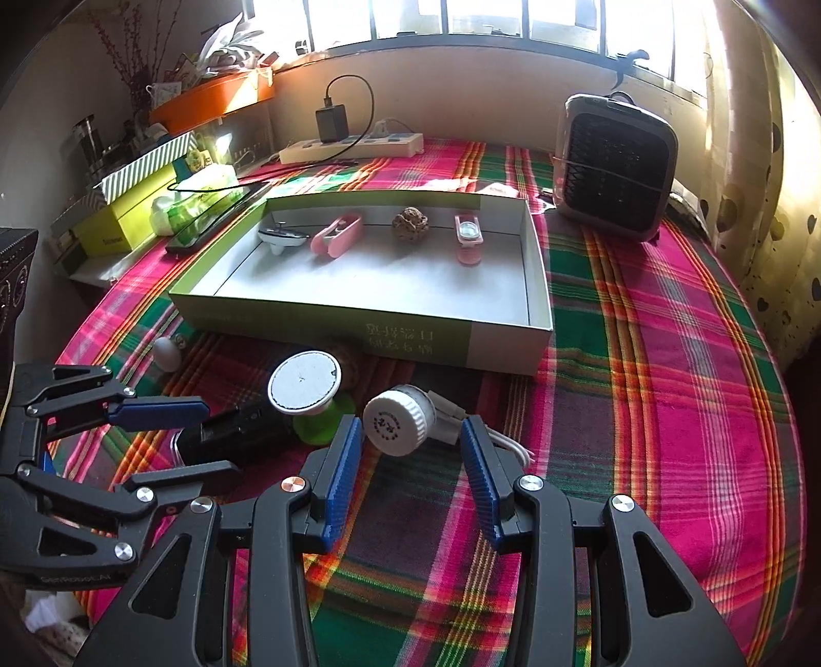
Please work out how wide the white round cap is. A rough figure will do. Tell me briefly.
3 centimeters or so.
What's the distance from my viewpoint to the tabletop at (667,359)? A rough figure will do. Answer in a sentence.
I'd say 16 centimeters.
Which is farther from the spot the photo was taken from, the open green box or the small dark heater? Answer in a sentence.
The small dark heater lies farther out.
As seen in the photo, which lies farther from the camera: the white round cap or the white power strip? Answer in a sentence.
The white power strip is deeper.
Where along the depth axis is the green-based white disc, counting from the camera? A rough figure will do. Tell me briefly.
Around 13 centimeters.
